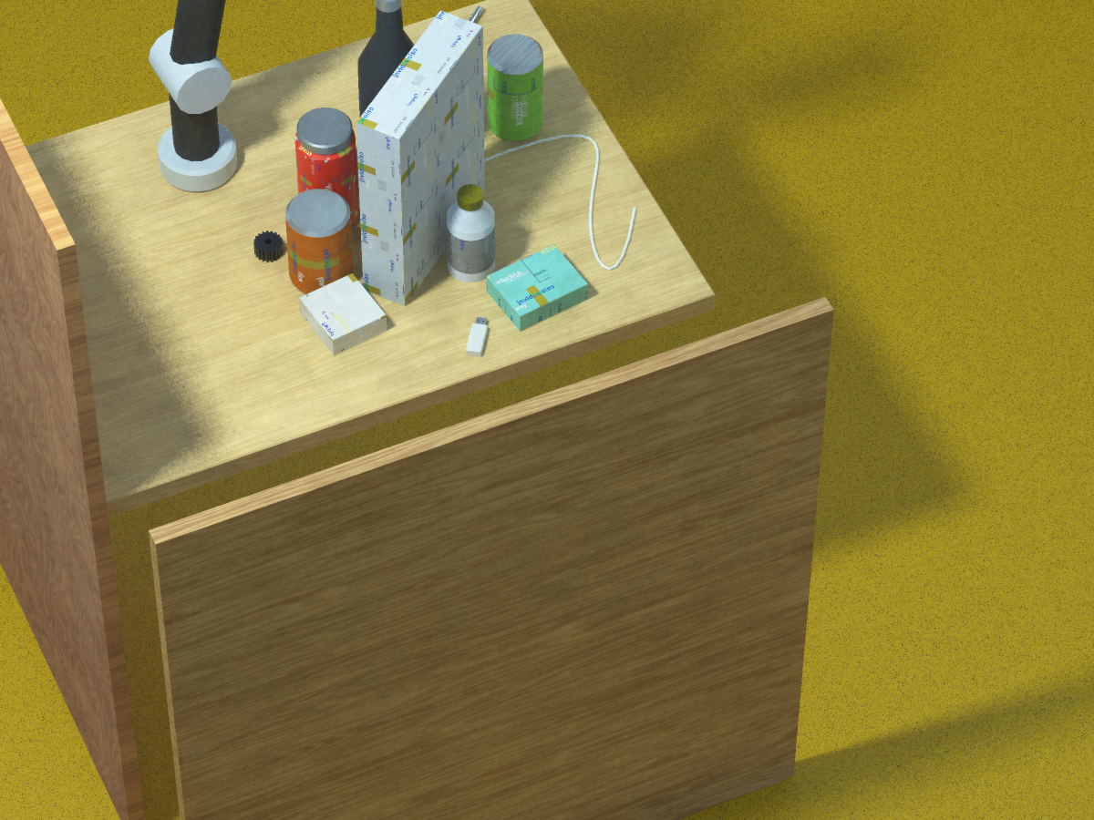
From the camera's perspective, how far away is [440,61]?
15.661 feet

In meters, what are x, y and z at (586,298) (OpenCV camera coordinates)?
(0.046, -0.128, 4.920)

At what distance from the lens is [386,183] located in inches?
187.67

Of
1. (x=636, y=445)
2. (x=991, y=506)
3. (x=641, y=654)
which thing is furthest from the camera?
(x=991, y=506)

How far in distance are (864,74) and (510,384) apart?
0.762 meters

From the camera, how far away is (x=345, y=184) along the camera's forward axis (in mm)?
4924

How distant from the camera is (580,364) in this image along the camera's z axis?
570.9cm

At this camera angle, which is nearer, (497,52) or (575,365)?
(497,52)

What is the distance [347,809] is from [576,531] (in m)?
0.467

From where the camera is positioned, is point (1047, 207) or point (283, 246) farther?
point (1047, 207)

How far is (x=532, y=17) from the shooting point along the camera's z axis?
5213 mm

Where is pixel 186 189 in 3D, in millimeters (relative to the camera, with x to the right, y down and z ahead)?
(-423, -260, 5021)

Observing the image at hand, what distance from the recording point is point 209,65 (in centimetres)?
488.9

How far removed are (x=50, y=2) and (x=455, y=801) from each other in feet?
5.446

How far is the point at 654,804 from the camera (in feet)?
17.042

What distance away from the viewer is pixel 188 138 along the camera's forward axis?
498.2 centimetres

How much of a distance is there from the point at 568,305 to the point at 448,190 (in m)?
0.191
